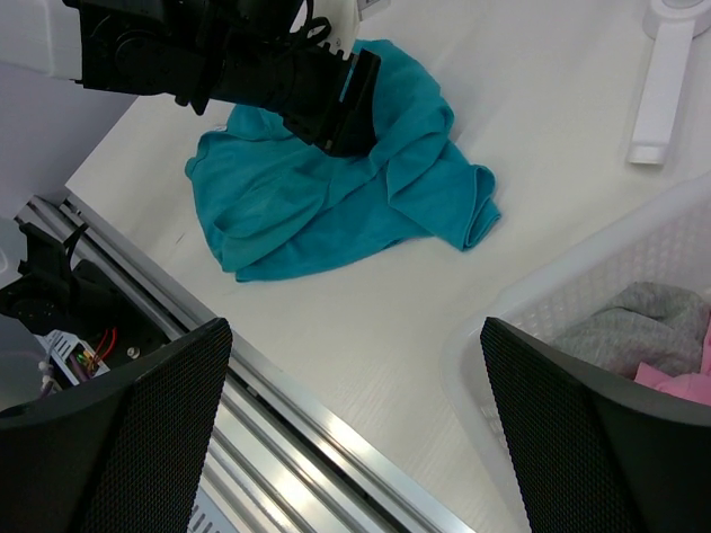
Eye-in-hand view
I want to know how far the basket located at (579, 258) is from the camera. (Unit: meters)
0.281 meters
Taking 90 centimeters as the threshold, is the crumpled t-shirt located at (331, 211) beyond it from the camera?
No
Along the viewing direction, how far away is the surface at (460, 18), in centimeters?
53.9 centimeters
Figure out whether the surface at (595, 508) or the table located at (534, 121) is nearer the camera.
The surface at (595, 508)
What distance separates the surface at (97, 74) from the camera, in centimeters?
29.2 centimeters
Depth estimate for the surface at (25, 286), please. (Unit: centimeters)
41.7 centimeters
